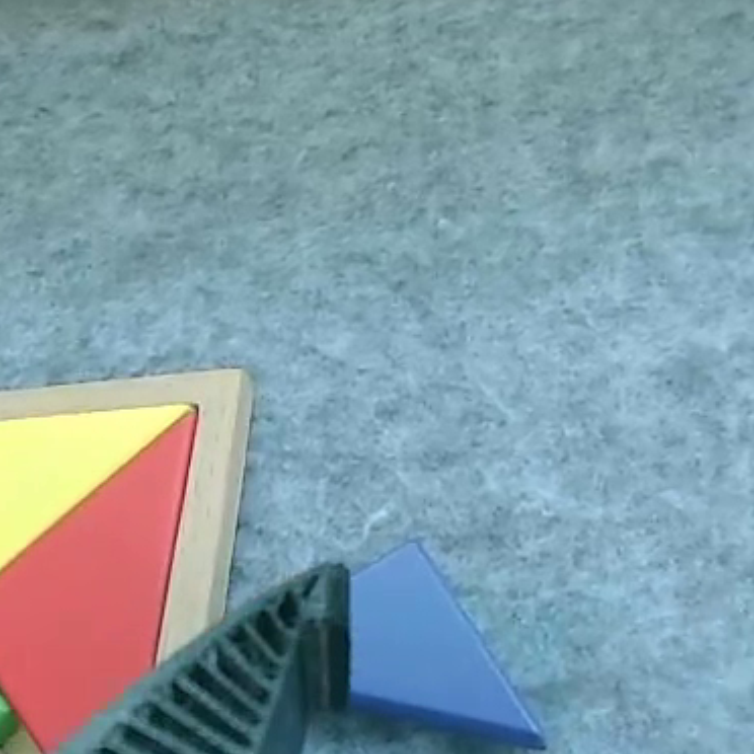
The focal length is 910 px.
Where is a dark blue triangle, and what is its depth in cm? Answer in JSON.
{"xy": [424, 649], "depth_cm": 17.2}
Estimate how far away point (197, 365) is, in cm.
23.4
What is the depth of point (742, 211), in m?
0.23
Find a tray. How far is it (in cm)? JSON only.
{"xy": [223, 459], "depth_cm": 20.6}
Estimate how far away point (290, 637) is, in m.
0.11
